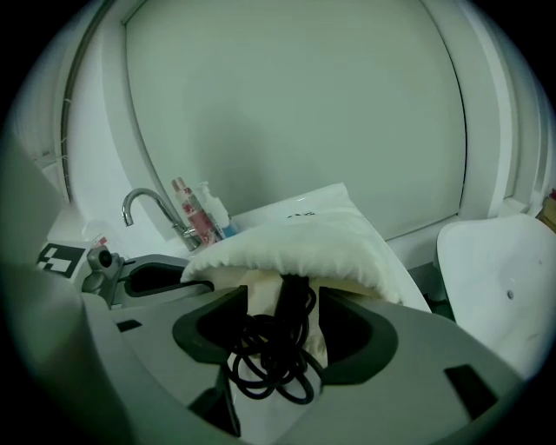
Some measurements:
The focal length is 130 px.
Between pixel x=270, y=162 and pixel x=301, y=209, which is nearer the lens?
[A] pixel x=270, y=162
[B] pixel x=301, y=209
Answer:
[B] pixel x=301, y=209
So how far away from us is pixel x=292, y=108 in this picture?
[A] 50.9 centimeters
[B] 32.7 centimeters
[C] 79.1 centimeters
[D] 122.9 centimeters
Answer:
[B] 32.7 centimeters
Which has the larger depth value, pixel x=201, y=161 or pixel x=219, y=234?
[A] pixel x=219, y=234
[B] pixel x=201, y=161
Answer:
[B] pixel x=201, y=161
